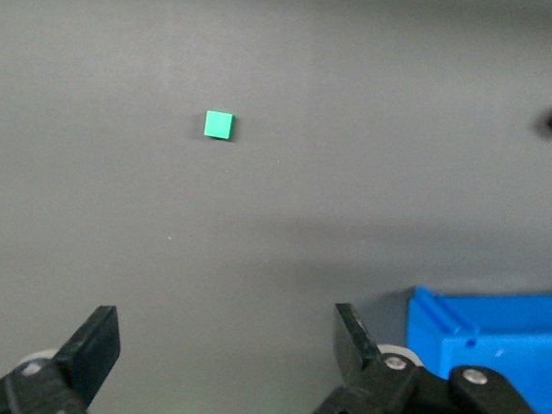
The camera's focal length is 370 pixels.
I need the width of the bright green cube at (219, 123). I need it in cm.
3.7 cm
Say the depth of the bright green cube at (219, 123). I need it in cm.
52.9 cm
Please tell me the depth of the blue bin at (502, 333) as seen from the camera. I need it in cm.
47.4 cm
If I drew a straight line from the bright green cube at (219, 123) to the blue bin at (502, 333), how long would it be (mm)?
469 mm
